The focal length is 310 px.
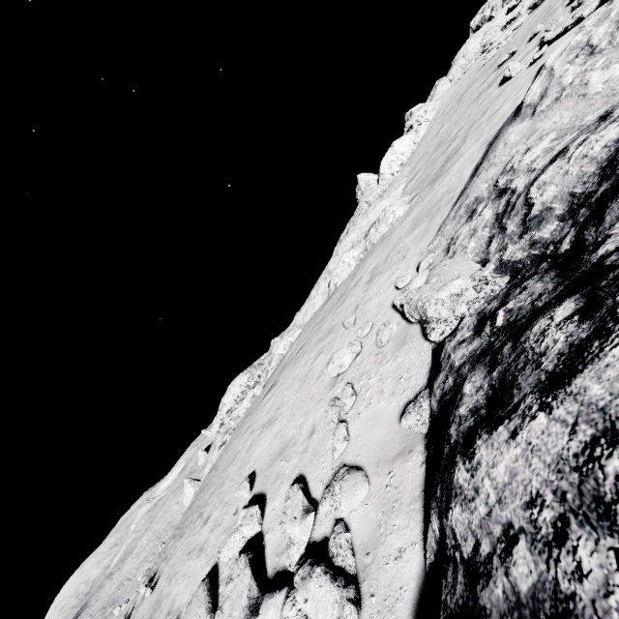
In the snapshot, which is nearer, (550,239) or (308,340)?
(550,239)

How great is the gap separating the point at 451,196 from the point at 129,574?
257ft

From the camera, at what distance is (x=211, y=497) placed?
10477 mm

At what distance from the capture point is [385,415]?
5684 millimetres

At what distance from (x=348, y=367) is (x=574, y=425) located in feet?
18.6

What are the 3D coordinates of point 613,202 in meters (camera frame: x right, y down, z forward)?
(3.28, -1.15, 3.34)

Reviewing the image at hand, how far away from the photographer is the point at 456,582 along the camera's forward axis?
9.04ft

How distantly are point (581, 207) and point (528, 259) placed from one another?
2.90ft

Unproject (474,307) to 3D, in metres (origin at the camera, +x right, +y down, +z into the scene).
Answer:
(2.71, -0.04, 5.09)

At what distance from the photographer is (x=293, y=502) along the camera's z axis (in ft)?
18.5

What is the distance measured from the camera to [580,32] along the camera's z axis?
6512mm

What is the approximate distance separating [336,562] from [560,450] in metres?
3.62

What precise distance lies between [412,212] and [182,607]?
13488mm

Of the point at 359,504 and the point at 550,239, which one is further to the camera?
the point at 359,504

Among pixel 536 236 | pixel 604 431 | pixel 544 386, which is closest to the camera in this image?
pixel 604 431

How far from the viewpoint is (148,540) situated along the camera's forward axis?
60938 millimetres

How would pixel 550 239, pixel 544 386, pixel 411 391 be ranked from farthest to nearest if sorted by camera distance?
pixel 411 391 → pixel 550 239 → pixel 544 386

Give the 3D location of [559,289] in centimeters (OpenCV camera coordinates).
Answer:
(274, -22, 340)

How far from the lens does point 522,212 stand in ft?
16.6

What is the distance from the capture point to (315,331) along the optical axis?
12750 millimetres

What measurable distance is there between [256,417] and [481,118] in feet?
49.4

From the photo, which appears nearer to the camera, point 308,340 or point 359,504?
point 359,504

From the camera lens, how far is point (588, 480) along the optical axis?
74.4 inches
